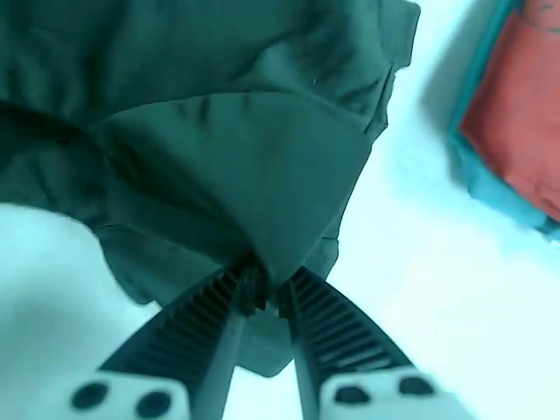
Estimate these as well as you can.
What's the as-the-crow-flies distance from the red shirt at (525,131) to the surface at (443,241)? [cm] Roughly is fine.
Approximately 8 cm

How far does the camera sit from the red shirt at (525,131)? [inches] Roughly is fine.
Approximately 8 in

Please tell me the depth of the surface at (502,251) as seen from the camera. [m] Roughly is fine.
Approximately 0.25 m

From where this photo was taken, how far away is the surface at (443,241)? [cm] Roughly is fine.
Approximately 25 cm

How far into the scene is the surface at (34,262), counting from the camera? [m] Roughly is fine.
Approximately 0.21 m

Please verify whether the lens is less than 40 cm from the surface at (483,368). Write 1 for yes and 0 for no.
1

